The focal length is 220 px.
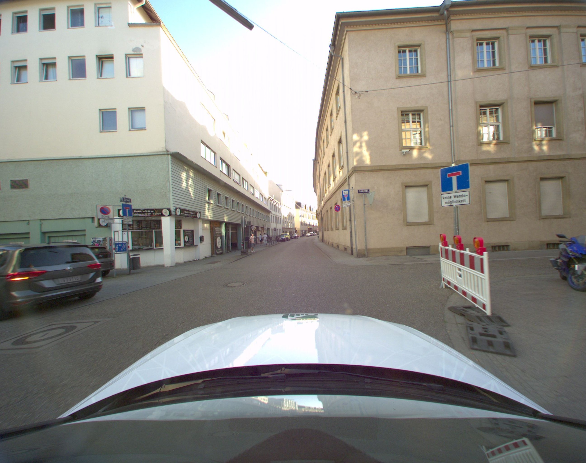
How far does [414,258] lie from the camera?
1071cm

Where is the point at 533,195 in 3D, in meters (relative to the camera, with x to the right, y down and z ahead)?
(12.78, -1.87, 11.86)

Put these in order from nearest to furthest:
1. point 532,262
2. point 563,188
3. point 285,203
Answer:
1. point 532,262
2. point 563,188
3. point 285,203

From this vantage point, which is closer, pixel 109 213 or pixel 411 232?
pixel 109 213

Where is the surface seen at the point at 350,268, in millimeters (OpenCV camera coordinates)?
(2114, 1488, 8631)

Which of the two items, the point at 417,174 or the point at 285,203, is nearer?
the point at 417,174

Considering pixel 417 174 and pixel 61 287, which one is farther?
pixel 417 174

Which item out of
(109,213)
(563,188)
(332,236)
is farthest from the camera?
(332,236)

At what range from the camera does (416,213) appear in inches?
488

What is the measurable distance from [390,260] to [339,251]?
5.53m

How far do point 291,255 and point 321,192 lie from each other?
20.5 m

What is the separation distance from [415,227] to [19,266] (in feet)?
48.0

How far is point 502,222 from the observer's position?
11.9m

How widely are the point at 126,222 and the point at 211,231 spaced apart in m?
8.45

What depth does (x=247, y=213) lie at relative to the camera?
95.2 feet

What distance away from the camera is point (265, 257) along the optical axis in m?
14.8

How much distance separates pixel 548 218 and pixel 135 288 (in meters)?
19.6

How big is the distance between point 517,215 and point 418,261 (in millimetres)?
7237

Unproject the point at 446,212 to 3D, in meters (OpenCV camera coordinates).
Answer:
(8.32, -0.96, 12.21)

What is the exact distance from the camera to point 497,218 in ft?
38.8

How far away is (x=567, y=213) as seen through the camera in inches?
465

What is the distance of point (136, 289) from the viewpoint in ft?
22.8

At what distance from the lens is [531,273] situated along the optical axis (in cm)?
655
